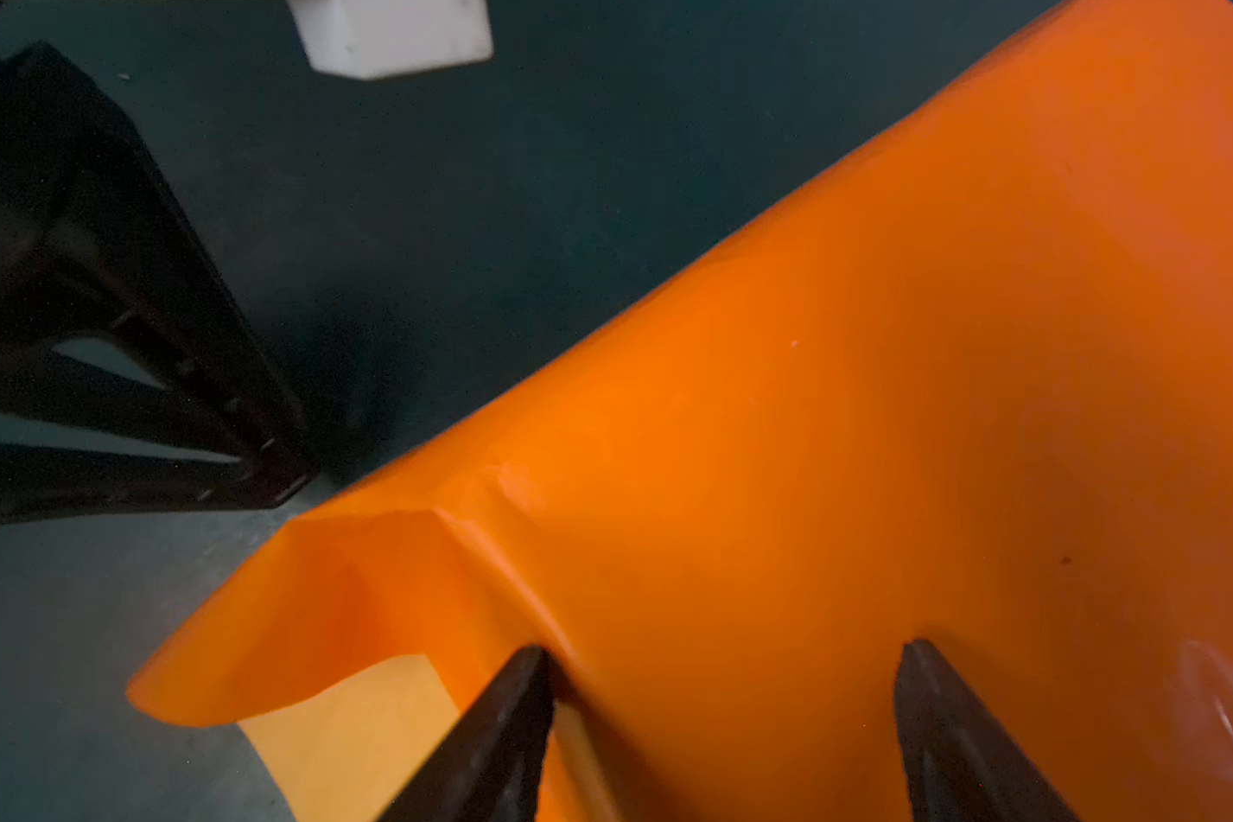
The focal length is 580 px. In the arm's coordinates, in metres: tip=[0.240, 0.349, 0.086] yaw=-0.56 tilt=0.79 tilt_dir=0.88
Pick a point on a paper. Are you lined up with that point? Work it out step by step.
Paper: pixel (1032, 293)
Spot straight below the gripper: (698, 682)
Gap right in the image ≈ 0.073 m
Gap up in the image ≈ 0.070 m
Image right, in the arm's axes = (cos(yaw), sin(yaw)) = (cos(-0.56), sin(-0.56)) = (0.847, -0.531)
Image up, in the arm's axes = (-sin(yaw), cos(yaw)) = (0.531, 0.847)
Move = gap right · image right + gap up · image up = 0.073 · (0.847, -0.531) + 0.070 · (0.531, 0.847) = (0.099, 0.021) m
Goal = tip + move = (0.240, 0.349) + (0.099, 0.021) = (0.339, 0.370) m
Distance to move = √(0.099² + 0.021²) = 0.101 m
Lined up (within 0.02 m)? 0.101 ≥ 0.02, so no
